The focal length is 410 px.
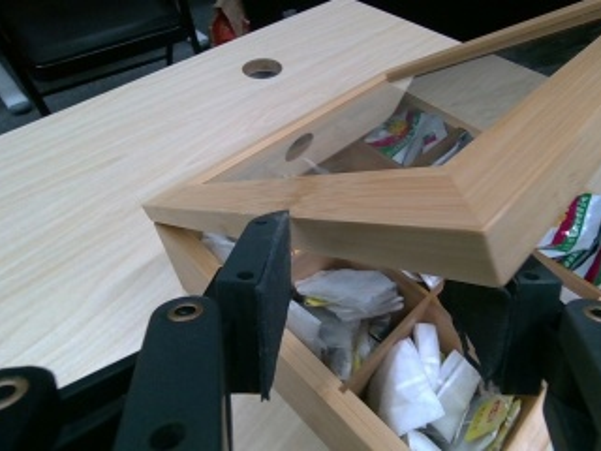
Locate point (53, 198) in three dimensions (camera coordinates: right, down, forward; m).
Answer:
(-0.216, -0.024, 0.377)

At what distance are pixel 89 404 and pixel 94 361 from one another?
246 millimetres

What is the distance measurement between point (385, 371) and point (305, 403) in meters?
0.047

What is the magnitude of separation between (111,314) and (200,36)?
174.8 cm

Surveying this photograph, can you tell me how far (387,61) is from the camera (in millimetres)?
521

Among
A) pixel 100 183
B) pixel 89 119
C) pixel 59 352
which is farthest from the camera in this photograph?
pixel 89 119

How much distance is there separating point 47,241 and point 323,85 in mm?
326

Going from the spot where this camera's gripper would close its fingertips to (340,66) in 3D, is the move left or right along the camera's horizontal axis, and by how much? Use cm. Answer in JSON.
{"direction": "right", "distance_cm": 3.3}

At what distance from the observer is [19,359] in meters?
0.282

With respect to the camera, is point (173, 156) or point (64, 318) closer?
point (64, 318)

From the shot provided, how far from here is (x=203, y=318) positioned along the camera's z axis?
0.068m

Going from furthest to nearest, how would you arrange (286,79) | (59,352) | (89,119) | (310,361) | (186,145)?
(286,79)
(89,119)
(186,145)
(59,352)
(310,361)

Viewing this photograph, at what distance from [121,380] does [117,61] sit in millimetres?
1163

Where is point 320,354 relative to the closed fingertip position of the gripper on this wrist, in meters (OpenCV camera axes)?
(-0.009, 0.061, 0.104)

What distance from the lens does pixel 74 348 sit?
0.285m

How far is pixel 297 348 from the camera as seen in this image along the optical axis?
0.200 metres

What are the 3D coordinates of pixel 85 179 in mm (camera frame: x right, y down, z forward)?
(-196, -42, 391)

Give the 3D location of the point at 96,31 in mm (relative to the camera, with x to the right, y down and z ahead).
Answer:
(-493, -474, 1034)

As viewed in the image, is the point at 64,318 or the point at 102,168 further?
the point at 102,168

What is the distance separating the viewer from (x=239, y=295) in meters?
0.074

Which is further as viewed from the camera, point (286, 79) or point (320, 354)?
point (286, 79)

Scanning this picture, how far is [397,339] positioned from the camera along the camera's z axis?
8.14 inches

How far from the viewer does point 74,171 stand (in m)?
0.398

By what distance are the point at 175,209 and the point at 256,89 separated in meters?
0.299

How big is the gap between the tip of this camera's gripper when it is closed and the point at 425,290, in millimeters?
120

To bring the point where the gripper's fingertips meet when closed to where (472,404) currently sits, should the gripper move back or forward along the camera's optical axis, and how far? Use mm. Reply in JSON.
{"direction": "forward", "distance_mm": 84}

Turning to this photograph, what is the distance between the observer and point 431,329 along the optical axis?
217 mm
